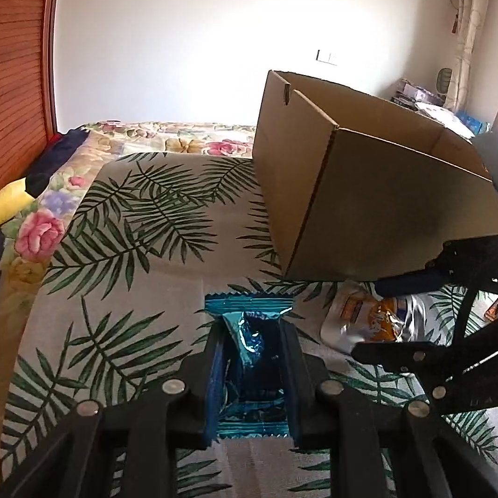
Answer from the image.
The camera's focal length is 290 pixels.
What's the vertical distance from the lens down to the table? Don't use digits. sixteen centimetres
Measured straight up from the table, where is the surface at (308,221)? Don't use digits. six centimetres
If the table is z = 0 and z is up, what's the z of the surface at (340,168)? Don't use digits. ten centimetres
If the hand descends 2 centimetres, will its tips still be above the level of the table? yep
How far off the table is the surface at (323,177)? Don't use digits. nine centimetres
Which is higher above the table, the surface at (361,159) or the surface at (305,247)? the surface at (361,159)
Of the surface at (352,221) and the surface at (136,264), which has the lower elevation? the surface at (136,264)
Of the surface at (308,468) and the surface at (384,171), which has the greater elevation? the surface at (384,171)
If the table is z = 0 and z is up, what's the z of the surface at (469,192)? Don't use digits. eleven centimetres
